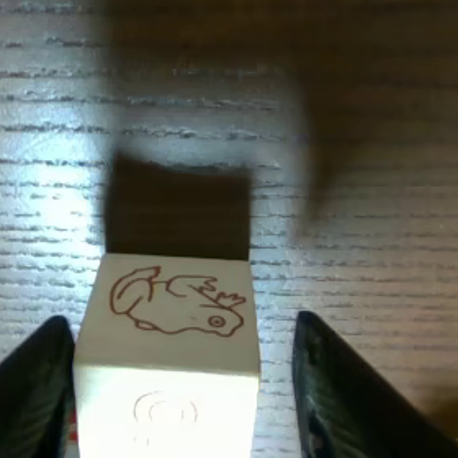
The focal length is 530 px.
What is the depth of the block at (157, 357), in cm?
8.7
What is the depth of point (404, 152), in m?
0.098
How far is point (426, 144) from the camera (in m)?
0.097
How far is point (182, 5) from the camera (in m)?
0.088
